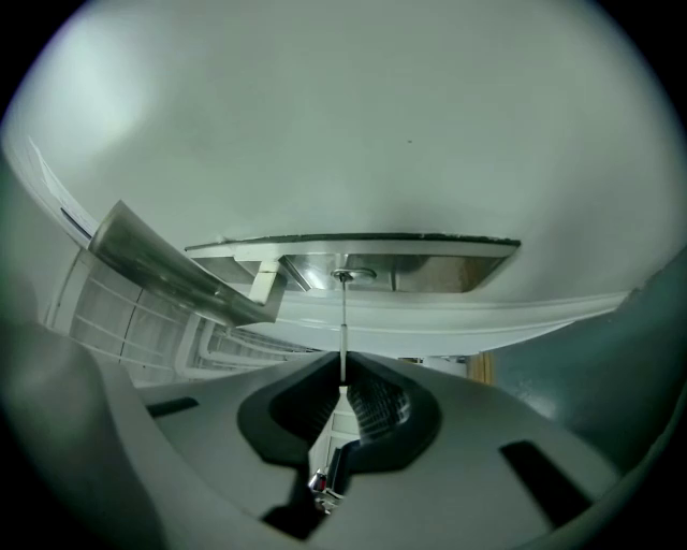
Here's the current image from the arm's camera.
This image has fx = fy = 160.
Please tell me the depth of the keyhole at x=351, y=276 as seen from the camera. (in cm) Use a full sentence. The keyhole at x=351, y=276 sits 13.2 cm from the camera.
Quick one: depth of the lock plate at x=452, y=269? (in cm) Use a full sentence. Relative to the camera, the lock plate at x=452, y=269 sits at a depth of 10.7 cm.
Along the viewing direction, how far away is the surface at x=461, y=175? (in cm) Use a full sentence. The z-distance from the camera to the surface at x=461, y=175 is 6.0 cm.
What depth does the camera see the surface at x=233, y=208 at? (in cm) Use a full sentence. In this image, the depth of the surface at x=233, y=208 is roughly 9.5 cm.
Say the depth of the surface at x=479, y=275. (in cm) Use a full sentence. The range from the camera to the surface at x=479, y=275 is 11.0 cm.
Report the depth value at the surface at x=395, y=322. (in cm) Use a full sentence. From the lens, the surface at x=395, y=322 is about 25.5 cm away.
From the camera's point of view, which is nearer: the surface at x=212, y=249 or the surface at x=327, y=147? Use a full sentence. Between the surface at x=327, y=147 and the surface at x=212, y=249, the nearer to the camera turns out to be the surface at x=327, y=147.
